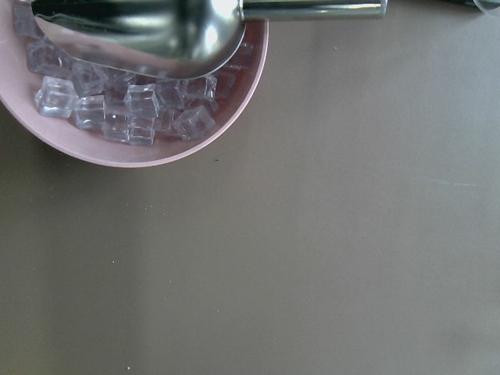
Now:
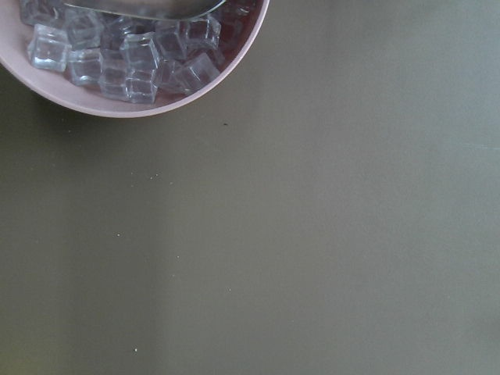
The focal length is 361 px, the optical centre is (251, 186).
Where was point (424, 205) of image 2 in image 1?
[393, 234]
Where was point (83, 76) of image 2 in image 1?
[87, 120]
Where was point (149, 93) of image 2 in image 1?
[148, 137]
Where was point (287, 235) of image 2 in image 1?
[271, 261]
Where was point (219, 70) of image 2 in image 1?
[214, 120]
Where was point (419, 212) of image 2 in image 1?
[389, 240]
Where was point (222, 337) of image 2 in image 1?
[209, 355]
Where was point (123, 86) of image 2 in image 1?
[125, 132]
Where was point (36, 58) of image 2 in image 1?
[44, 107]
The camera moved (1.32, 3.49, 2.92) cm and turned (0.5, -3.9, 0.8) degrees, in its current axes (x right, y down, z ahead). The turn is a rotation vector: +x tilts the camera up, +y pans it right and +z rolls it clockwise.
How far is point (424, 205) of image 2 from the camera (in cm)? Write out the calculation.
In image 1: (393, 234)
Lens distortion: small
Without the rotation = (393, 234) rotated by (-0.5, 3.9, -0.8) degrees = (423, 236)
Disparity in y = 236 - 205 = 31 px
Pixels from centre = 236 - 186 = 50 px
Depth = (focal length · move down - pixels from centre · move ahead) / disparity = (361 · 3.49 - 50 · 2.92) / 31 = (1259.89 - 146) / 31 = 1113.89 / 31 = 35.9 cm
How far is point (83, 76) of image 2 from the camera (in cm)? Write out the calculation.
In image 1: (87, 120)
Lens distortion: small
Without the rotation = (87, 120) rotated by (-0.5, 3.9, -0.8) degrees = (115, 127)
Disparity in y = 127 - 76 = 51 px
Pixels from centre = 127 - 186 = -59 px
Depth = (focal length · move down - pixels from centre · move ahead) / disparity = (361 · 3.49 - (-59) · 2.92) / 51 = (1259.89 - (-172.28)) / 51 = 1432.17 / 51 = 28.1 cm
